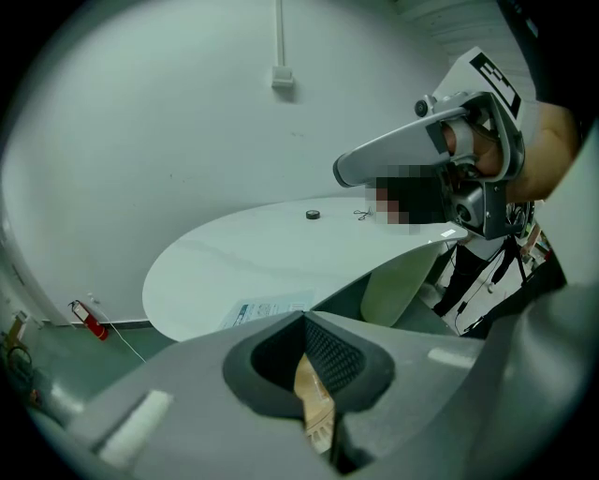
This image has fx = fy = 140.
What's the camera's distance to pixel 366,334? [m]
0.069 metres.
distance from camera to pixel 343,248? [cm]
32.4 centimetres.
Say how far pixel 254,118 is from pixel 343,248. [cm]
61.0 centimetres.
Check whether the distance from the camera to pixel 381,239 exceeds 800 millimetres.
No.
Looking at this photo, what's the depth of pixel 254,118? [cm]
45.4 centimetres.
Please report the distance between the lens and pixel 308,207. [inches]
23.3 inches.
